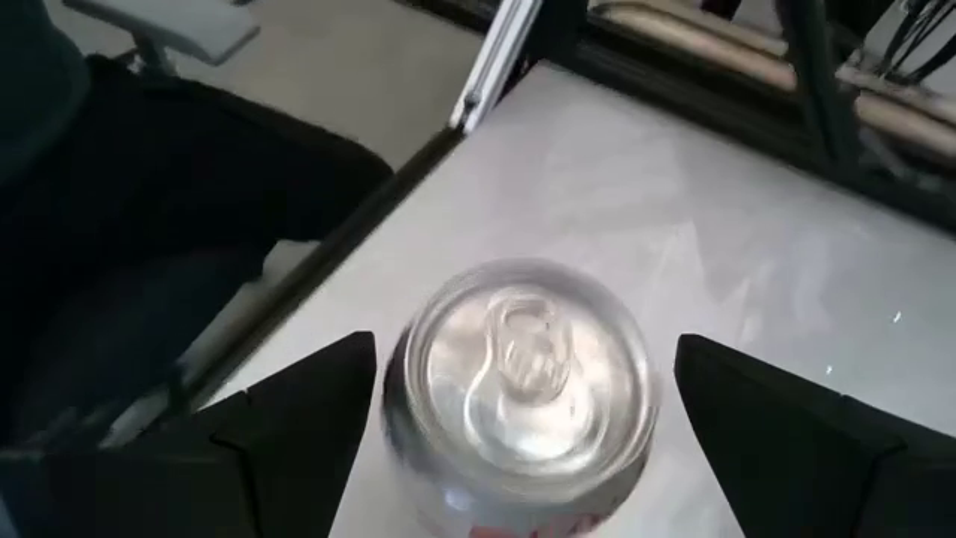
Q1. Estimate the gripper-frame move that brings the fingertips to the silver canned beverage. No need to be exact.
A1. 4 mm to the left / 2 mm down / 14 mm back.

